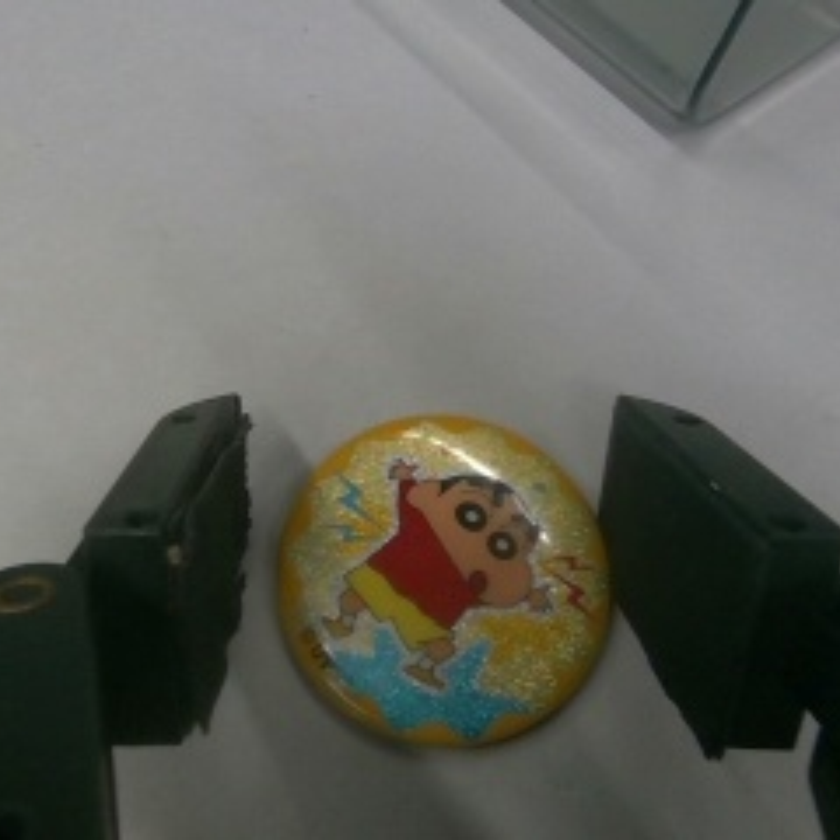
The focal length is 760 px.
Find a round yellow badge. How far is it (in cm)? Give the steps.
Position in the image: (446, 603)
Edges: (281, 581), (607, 581)
Size in pixels = 607 - 281 = 326 px
Actual size ≈ 4.1 cm
Distance = focal length × actual size / size in pixels = 760 × 4.1 / 326 = 9.6 cm
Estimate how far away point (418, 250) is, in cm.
12.9
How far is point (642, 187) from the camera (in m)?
0.135
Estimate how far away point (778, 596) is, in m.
0.065
